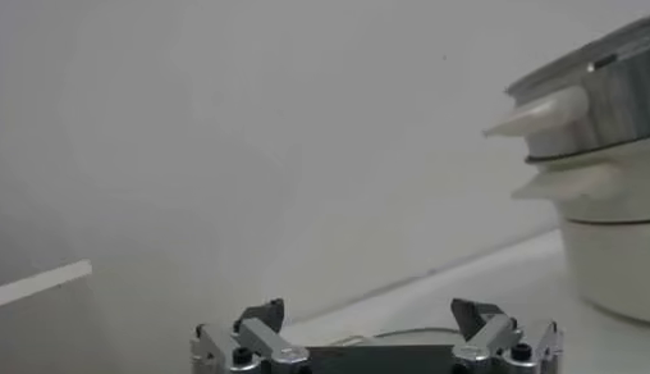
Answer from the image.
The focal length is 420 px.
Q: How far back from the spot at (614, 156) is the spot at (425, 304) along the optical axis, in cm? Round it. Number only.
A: 28
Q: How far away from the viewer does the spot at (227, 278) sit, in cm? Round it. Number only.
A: 72
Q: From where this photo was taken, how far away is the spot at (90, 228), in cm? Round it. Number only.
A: 74
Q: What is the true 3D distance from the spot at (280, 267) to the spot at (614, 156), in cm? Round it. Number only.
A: 54
